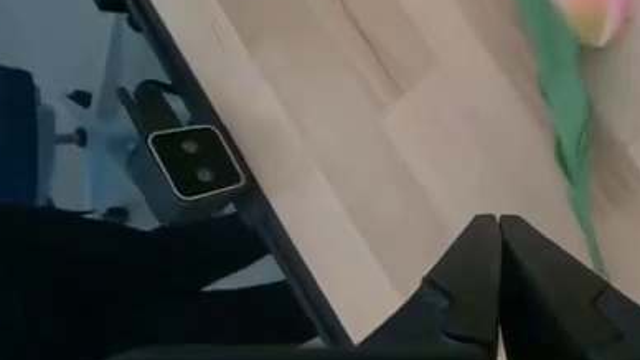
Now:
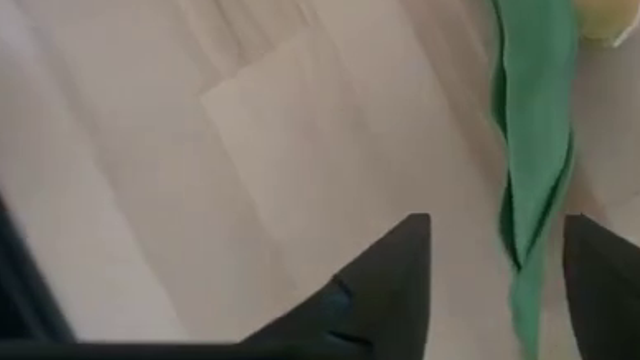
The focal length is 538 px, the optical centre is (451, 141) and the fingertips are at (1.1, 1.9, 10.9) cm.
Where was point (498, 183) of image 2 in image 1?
[552, 135]
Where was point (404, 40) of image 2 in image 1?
[487, 63]
